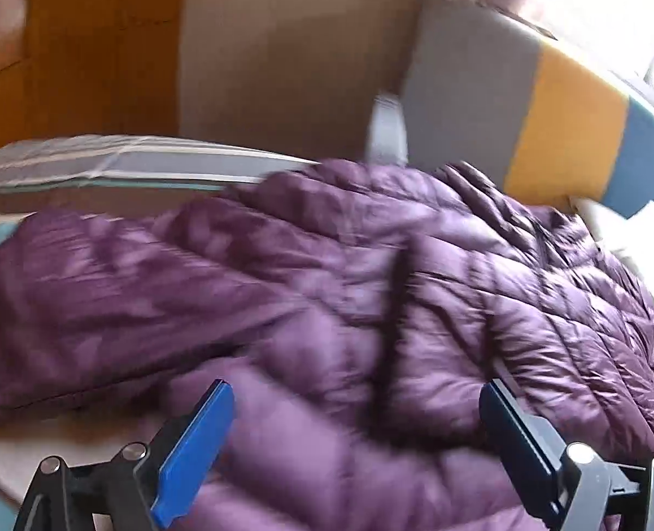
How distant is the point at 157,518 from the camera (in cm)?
4.9

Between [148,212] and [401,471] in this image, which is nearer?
[401,471]

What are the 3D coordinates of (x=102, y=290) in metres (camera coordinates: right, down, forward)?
(-0.117, 0.010, 0.148)

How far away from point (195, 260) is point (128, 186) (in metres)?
0.202

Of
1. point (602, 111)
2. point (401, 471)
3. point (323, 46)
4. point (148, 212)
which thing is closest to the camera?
point (401, 471)

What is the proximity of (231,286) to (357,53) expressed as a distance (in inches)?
44.59

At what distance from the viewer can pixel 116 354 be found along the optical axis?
12.7 centimetres

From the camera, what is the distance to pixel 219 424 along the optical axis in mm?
95

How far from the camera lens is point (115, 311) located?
0.460 feet

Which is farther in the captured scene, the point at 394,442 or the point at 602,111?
the point at 602,111

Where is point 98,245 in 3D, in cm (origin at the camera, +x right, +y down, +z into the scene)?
(-14.3, -1.6, 17.7)

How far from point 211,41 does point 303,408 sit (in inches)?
55.90

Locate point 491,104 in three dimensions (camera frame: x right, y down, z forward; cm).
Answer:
(41.2, -42.8, 73.2)

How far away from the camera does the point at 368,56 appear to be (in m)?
1.003

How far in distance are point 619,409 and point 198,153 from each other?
1.471 feet

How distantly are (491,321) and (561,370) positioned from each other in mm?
45

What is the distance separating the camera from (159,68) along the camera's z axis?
3.780 feet

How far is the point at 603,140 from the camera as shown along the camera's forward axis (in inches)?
27.89

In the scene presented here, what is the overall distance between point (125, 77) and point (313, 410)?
1.431 metres

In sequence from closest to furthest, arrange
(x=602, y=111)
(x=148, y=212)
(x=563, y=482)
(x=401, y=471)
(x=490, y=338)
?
(x=563, y=482) < (x=401, y=471) < (x=490, y=338) < (x=148, y=212) < (x=602, y=111)

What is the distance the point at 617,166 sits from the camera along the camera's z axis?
28.79 inches

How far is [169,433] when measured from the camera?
76 mm

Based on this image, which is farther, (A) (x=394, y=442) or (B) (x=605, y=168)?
(B) (x=605, y=168)
